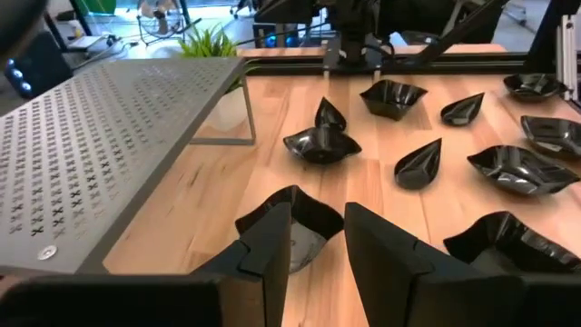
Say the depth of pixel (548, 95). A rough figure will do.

19in

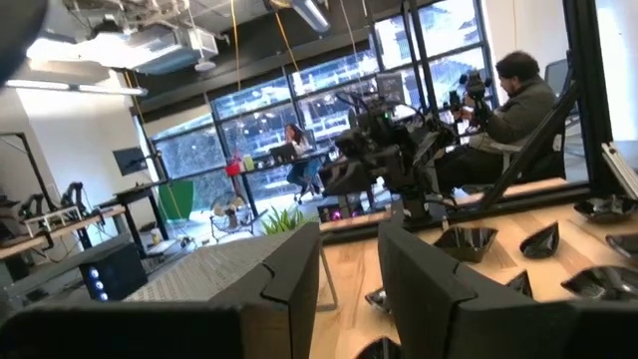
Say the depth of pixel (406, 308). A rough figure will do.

3in

